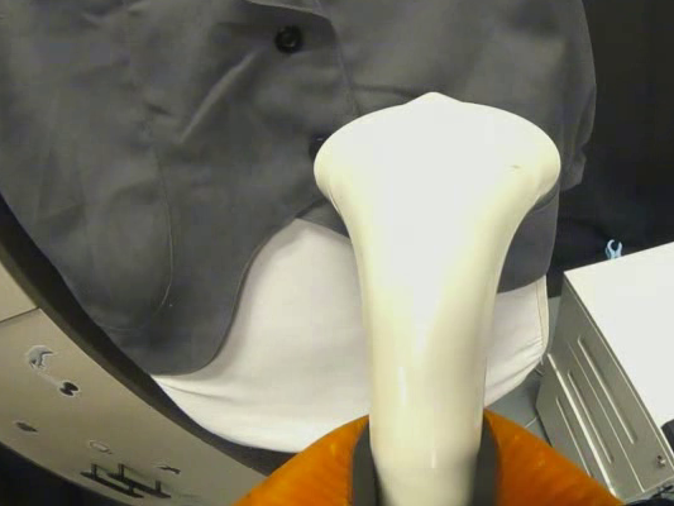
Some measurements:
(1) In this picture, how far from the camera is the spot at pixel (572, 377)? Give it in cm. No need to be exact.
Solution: Approximately 62cm.
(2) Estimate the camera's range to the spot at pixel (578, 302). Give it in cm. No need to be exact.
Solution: Approximately 58cm.
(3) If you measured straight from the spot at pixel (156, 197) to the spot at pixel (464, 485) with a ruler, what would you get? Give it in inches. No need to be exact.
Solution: Approximately 9in.
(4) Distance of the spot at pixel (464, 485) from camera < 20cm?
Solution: Yes.
